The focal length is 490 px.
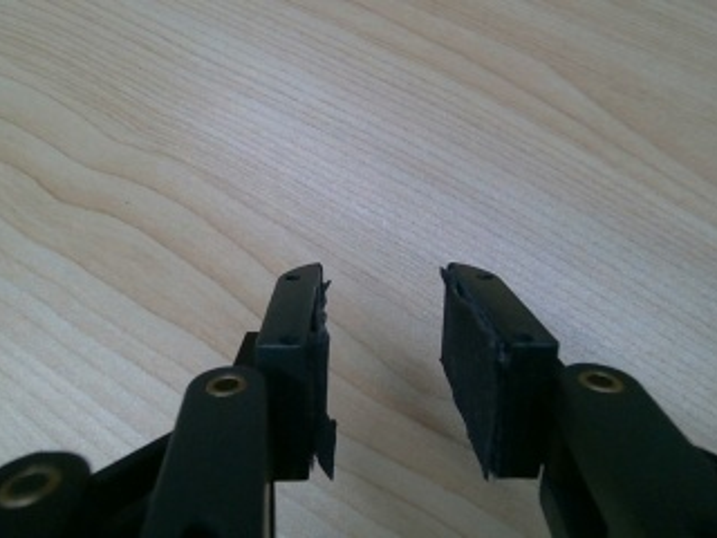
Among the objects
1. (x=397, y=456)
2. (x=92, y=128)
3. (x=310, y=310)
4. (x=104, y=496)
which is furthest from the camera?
(x=92, y=128)

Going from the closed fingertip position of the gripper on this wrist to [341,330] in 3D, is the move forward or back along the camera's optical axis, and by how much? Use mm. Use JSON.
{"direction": "forward", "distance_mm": 25}

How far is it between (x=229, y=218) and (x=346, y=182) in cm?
3.8

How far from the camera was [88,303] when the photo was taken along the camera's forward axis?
14.5 centimetres

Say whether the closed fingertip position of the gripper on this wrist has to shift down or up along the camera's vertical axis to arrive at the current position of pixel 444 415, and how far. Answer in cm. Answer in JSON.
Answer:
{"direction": "down", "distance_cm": 3.2}

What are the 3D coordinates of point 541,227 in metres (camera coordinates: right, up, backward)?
(0.054, 0.012, -0.145)

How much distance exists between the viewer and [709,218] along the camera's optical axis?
0.469ft

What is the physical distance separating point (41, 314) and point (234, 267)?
0.061 m

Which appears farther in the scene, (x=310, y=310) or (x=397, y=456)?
(x=397, y=456)

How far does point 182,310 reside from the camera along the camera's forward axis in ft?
0.467

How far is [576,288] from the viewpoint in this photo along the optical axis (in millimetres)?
138

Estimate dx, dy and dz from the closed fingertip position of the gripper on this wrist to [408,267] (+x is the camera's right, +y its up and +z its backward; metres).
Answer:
(0.009, 0.007, -0.031)

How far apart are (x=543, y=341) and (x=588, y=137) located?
10.9 centimetres

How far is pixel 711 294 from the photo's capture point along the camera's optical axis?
0.136 meters

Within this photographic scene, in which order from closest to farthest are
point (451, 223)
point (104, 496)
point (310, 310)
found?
point (104, 496)
point (310, 310)
point (451, 223)

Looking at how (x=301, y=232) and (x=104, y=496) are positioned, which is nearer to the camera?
(x=104, y=496)

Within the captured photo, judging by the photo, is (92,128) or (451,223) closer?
(451,223)

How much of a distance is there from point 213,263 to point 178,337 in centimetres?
2.4

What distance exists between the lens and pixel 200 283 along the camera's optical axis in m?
0.145

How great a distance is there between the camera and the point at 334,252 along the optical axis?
0.146m

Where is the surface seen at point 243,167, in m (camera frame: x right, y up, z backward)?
(-0.038, 0.033, -0.158)

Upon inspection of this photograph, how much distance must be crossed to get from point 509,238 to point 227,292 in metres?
0.085

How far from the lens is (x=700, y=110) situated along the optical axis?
0.155 metres

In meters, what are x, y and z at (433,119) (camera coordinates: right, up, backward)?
(0.024, 0.049, -0.160)

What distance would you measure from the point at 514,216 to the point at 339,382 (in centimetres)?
7.1

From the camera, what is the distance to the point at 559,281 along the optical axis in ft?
0.457

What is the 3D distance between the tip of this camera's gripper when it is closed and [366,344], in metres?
0.028
